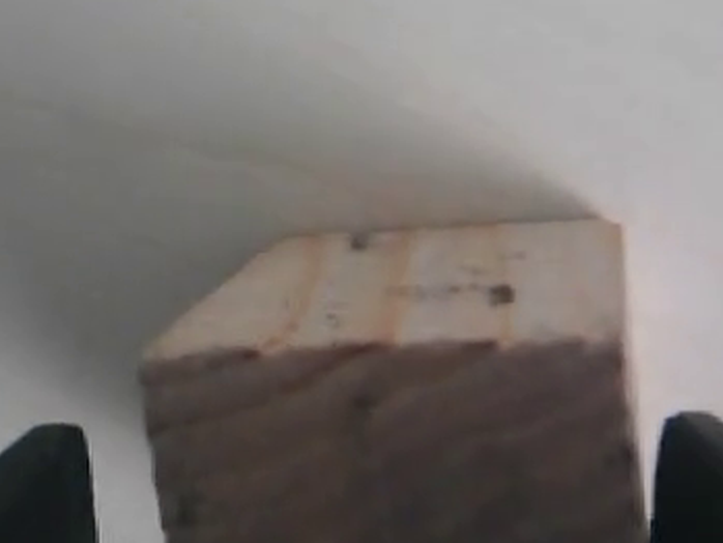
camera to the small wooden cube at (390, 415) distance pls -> ~9.9 centimetres
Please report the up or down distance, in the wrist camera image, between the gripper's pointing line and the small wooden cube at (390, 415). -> up 2.0 centimetres
